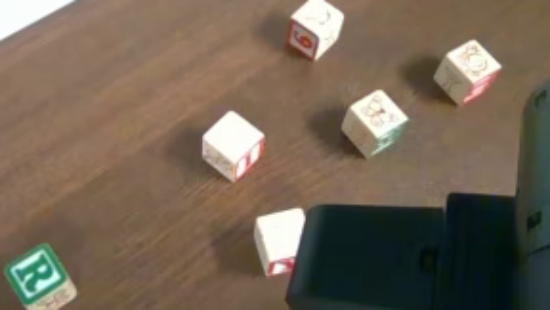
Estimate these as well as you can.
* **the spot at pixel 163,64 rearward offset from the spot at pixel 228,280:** 8.2 centimetres
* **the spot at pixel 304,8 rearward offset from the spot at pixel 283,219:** 8.8 centimetres
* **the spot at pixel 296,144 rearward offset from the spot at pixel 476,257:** 26.2 centimetres
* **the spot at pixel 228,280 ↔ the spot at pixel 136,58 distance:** 19.4 centimetres
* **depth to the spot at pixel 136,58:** 48.4 centimetres
